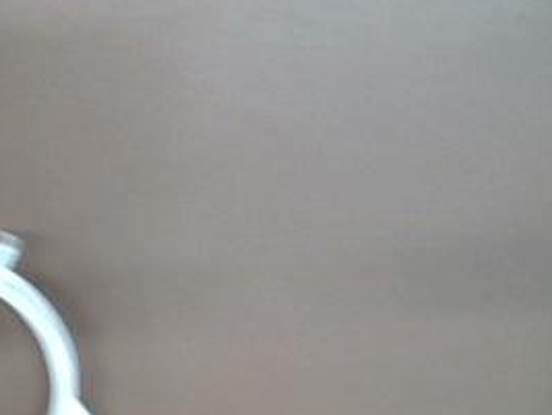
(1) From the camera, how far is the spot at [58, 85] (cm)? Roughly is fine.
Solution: About 33 cm.
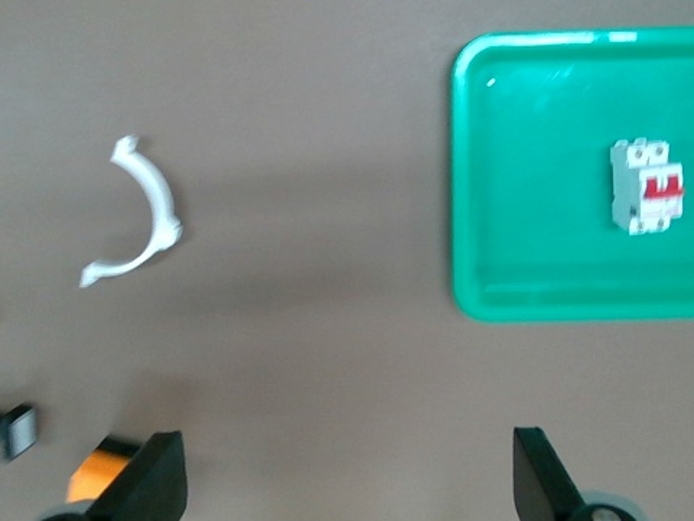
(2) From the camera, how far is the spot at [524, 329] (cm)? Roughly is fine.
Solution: About 56 cm.
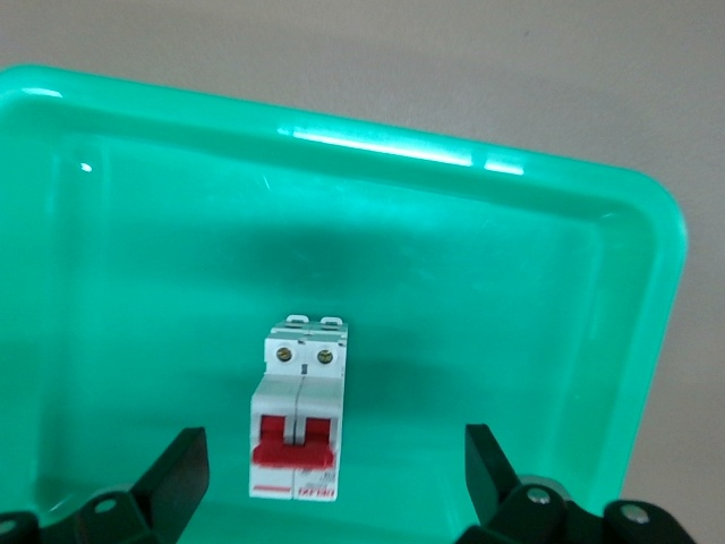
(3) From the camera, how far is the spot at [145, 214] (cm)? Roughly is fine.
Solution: About 22 cm.
